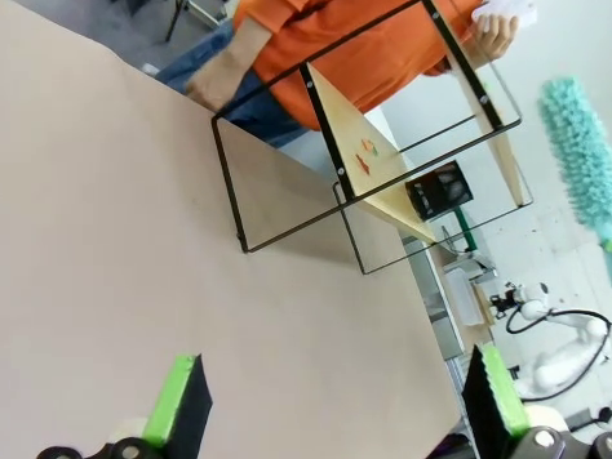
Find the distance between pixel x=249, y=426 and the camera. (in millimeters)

438 mm.

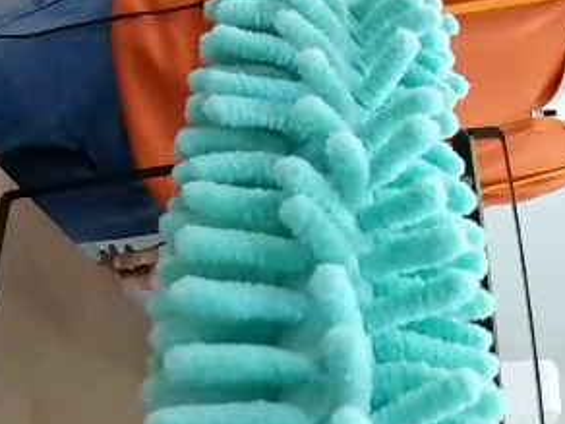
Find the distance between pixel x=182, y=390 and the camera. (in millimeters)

113 mm.

